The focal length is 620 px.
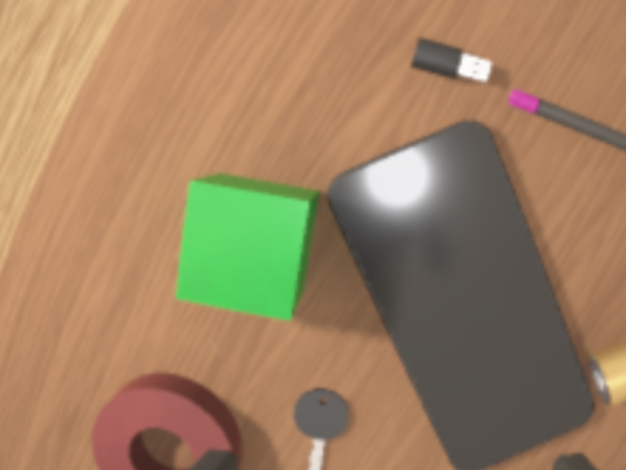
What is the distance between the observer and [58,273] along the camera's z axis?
27.8cm

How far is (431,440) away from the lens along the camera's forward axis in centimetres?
27.3

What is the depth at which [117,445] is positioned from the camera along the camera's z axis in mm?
268

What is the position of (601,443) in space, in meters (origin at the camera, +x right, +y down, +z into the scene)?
(0.137, 0.102, 0.266)

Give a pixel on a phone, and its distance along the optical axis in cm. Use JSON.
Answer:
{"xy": [463, 295], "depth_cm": 25.3}

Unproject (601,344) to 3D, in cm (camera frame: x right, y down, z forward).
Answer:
(13.0, 5.0, 25.8)

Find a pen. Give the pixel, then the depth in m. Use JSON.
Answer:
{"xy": [618, 140], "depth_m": 0.237}

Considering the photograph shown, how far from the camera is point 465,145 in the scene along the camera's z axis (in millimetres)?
243

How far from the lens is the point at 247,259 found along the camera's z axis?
0.22 meters

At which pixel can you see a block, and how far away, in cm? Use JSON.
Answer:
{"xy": [247, 244], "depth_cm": 22.1}

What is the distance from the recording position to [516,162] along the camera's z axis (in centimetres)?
25.0

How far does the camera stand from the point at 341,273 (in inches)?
10.41

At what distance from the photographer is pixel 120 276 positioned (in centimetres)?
27.5

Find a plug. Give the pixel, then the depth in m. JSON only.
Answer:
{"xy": [448, 60], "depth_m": 0.236}

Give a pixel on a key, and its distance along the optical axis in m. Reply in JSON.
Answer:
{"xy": [321, 423], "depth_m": 0.274}
